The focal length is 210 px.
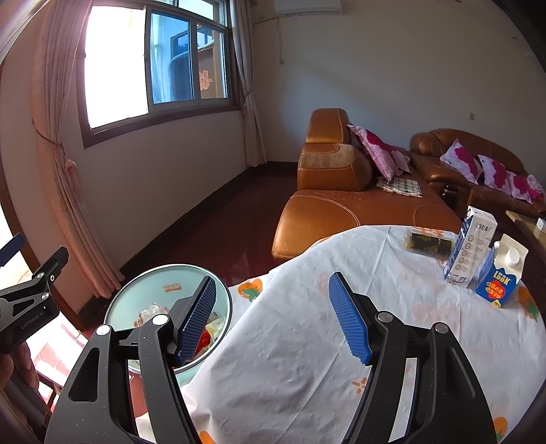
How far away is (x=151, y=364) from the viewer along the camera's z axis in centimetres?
4.8

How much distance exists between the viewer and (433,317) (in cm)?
21.1

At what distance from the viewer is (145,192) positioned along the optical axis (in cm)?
121.0

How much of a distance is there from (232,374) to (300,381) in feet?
0.229

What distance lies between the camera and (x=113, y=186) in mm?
959

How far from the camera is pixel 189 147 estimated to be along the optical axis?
1553mm

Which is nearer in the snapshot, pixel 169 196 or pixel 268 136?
pixel 169 196

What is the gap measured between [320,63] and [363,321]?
9.035ft

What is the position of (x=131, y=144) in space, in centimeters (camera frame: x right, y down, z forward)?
(-85.1, -49.0, 102.8)

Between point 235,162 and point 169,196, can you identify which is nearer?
point 169,196

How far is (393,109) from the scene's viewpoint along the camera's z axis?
1.930 m

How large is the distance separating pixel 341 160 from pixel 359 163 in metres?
0.130

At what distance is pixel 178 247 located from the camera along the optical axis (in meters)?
1.470

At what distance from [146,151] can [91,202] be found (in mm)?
505

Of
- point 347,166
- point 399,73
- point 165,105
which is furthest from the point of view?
point 399,73

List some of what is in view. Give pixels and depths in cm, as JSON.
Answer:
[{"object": "tablecloth", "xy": [307, 342], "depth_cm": 21.4}]

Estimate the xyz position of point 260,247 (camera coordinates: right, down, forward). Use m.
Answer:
(-0.067, 0.159, 1.447)

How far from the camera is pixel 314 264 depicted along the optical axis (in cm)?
32.4
